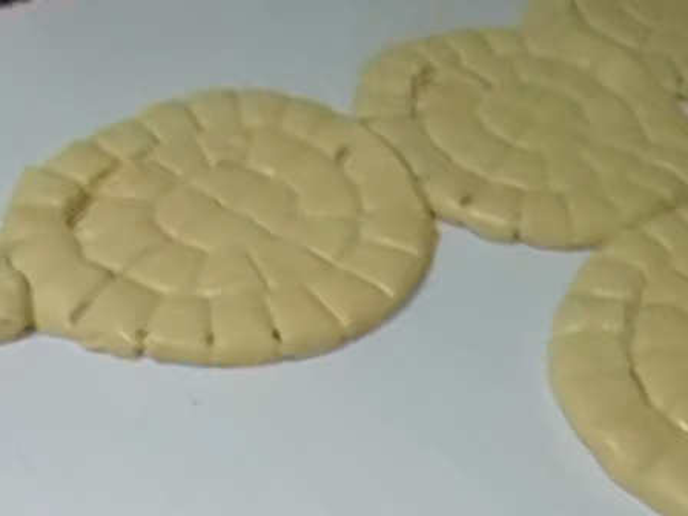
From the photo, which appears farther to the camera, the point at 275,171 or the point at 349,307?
the point at 275,171

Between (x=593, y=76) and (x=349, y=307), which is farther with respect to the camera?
(x=593, y=76)

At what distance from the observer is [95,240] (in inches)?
28.57

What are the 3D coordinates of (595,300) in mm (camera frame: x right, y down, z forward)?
(182, 31, 686)

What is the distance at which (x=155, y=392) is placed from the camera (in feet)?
2.601

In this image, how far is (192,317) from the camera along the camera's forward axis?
0.675 meters

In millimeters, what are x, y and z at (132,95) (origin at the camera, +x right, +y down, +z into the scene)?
(-272, -209, 1235)

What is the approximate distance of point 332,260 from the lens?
718 millimetres

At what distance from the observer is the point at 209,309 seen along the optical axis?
0.681 m

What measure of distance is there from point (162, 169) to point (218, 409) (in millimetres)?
203

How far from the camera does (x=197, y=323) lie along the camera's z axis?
0.671 meters

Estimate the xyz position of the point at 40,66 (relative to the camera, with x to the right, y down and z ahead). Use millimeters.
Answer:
(-325, -205, 1027)

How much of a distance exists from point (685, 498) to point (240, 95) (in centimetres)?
50.8

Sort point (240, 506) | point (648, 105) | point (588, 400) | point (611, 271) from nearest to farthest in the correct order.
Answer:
point (588, 400)
point (611, 271)
point (240, 506)
point (648, 105)

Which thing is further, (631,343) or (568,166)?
(568,166)

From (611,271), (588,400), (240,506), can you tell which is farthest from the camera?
(240,506)

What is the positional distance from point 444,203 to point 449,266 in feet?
0.231

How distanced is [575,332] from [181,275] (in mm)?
286

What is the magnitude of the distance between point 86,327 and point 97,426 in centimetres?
15.4

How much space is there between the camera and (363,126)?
821 mm

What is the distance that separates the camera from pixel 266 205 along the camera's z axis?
75.8 centimetres

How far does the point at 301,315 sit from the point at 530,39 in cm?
40.8

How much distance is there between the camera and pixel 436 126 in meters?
0.834
